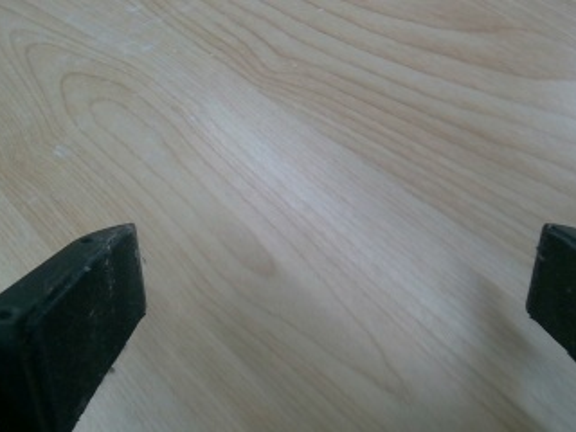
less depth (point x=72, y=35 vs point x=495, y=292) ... Point x=495, y=292.
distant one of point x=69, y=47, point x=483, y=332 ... Point x=69, y=47.
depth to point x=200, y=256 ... 123 mm.
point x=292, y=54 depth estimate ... 154 mm.
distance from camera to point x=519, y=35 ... 143 mm.
